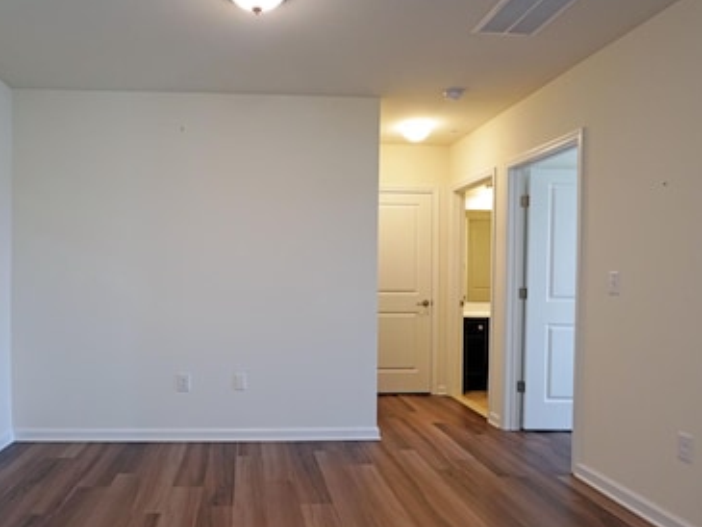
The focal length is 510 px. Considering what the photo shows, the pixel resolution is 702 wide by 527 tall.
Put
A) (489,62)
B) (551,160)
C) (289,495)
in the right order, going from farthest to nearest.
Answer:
(551,160) > (489,62) > (289,495)

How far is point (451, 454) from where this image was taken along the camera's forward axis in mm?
3634

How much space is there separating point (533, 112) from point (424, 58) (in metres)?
1.10

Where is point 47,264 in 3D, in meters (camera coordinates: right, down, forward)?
(-2.24, 0.01, 3.48)

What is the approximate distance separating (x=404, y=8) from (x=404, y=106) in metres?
1.49

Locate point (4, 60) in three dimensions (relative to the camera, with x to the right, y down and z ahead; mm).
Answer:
(-2200, -1284, 3007)

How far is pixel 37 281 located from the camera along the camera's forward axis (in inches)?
136

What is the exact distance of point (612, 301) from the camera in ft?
10.3

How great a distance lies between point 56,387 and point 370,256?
2528mm

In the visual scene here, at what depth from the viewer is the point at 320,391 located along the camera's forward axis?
3.84 meters

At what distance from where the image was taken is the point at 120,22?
2.60 metres

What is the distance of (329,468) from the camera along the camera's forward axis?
3.24 m

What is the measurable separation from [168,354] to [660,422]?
119 inches

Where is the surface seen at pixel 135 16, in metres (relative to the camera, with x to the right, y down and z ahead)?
(-1.12, -1.27, 2.55)

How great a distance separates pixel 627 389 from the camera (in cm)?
299

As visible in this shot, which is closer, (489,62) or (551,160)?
(489,62)

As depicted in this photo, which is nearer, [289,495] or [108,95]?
[289,495]

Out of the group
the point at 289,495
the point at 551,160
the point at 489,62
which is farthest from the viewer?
the point at 551,160

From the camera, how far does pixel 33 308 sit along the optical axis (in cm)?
346

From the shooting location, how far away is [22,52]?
291cm

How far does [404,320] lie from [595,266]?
2.42 m

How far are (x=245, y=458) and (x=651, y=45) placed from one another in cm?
331
